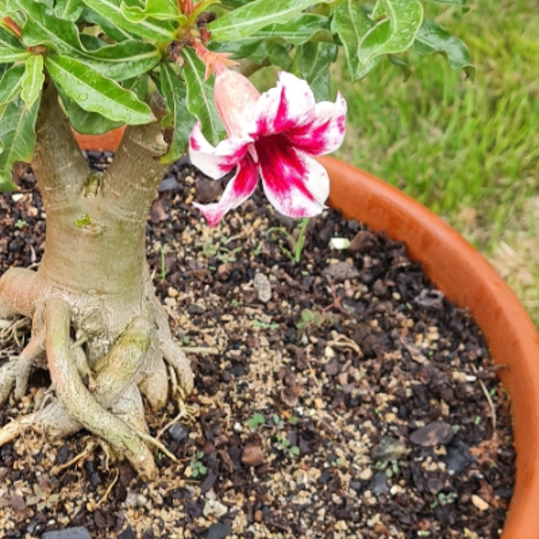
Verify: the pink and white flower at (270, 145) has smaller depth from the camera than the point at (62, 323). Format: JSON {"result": true}
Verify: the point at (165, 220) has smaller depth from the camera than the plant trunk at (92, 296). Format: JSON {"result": false}
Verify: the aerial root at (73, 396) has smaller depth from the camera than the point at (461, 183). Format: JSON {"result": true}
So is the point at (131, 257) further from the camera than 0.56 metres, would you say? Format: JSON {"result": true}
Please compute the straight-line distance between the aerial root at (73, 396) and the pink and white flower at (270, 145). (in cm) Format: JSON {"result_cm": 20.4}
